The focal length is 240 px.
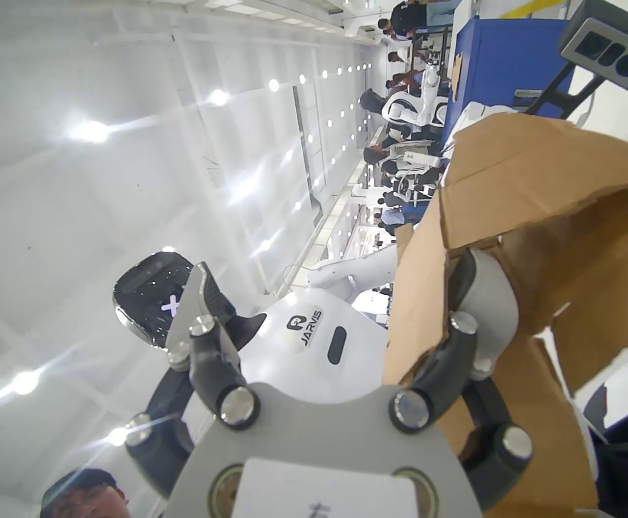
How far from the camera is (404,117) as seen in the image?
2.033 metres

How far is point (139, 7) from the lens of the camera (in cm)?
222.3

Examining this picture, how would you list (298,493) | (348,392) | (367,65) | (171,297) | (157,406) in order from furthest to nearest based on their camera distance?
1. (367,65)
2. (171,297)
3. (348,392)
4. (157,406)
5. (298,493)

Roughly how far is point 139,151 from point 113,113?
0.430 metres

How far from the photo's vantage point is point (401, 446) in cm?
5.0

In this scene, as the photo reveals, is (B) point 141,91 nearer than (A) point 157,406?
No

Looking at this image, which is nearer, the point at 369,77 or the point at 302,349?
the point at 302,349

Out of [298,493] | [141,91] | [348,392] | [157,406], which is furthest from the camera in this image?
[141,91]

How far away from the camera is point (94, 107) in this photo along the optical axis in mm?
2089

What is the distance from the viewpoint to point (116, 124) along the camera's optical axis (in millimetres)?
2280

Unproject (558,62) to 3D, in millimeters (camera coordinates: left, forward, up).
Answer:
(-926, 826, 732)

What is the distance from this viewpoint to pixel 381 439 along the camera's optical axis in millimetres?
52

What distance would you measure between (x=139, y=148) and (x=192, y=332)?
335.0cm

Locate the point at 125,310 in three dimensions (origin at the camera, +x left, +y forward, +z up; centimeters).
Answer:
(35.6, 40.4, -11.1)

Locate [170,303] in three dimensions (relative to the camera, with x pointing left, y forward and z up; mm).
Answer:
(286, 434, -105)

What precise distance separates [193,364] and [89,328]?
11.031 feet

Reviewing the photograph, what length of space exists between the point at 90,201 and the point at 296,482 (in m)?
3.187

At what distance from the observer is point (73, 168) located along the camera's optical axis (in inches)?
79.68

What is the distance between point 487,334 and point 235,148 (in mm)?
4203

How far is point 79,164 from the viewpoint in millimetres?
2061

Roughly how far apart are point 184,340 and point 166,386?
16mm

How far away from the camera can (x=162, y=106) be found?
2643 millimetres

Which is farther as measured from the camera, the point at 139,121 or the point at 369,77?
the point at 369,77
